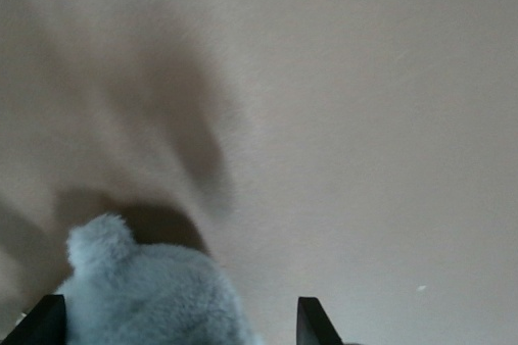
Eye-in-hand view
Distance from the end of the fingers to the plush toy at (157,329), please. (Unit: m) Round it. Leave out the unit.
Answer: 0.03
